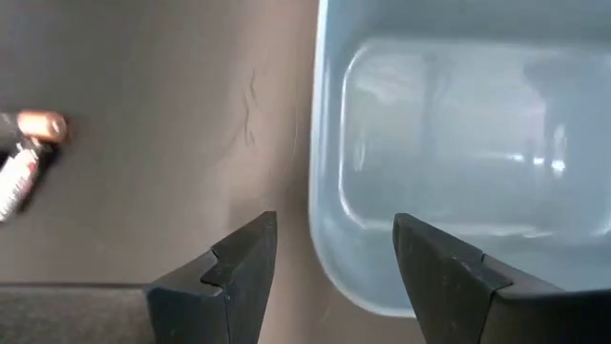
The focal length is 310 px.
From the fingertips, the distance to the silvery-white battery comes to 189 mm.
